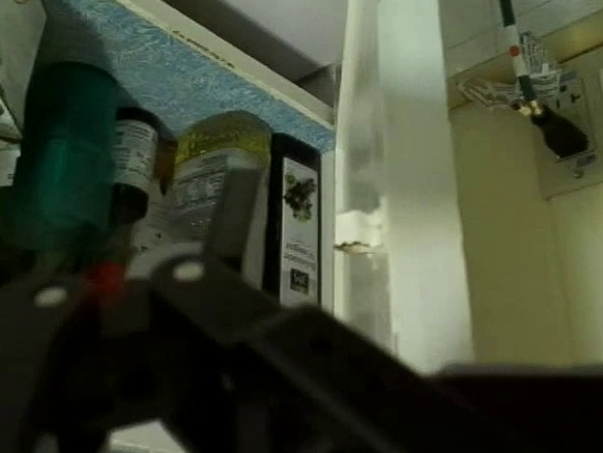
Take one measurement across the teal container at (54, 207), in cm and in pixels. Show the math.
True size ≈ 16.2 cm
Edges: (44, 252), (93, 66)
Size in the image = √((93 − 44)² + (252 − 66)²) = 192 px
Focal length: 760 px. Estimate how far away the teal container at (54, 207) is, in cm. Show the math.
Depth = focal length × true size / size in the image = 760 × 16.2 / 192 = 64.1 cm
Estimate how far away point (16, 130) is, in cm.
52.3
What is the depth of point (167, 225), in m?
0.70
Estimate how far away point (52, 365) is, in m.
0.09
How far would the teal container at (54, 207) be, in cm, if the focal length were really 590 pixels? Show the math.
Depth = focal length × true size / size in the image = 590 × 16.2 / 192 = 49.8 cm
